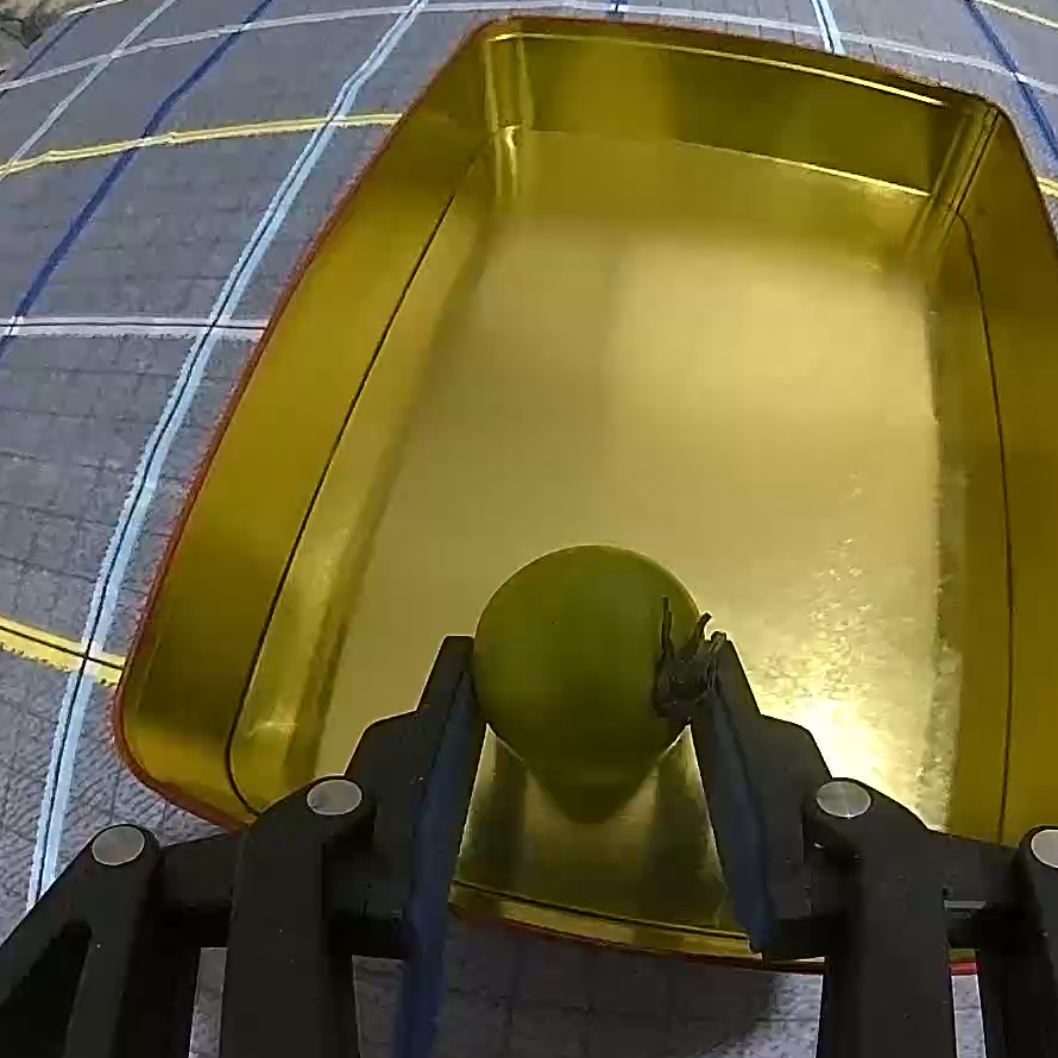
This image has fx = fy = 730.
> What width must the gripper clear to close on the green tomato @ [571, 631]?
About 1.5 inches.
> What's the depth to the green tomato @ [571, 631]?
About 4.2 inches.
